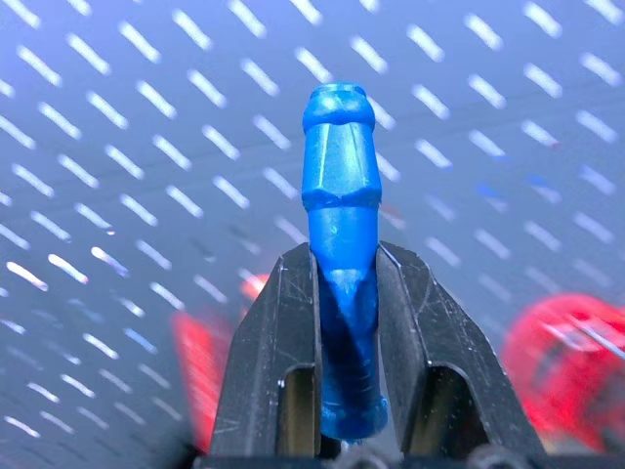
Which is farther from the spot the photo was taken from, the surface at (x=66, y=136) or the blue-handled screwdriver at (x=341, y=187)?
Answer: the surface at (x=66, y=136)
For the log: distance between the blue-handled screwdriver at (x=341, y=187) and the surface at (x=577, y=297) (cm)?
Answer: 17.0 centimetres
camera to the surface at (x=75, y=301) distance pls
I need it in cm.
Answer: 21.5 centimetres
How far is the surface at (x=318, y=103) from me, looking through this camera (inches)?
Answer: 3.9 inches
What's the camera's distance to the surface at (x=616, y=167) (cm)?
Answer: 17.7 centimetres
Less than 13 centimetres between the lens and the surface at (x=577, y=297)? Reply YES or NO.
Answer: NO
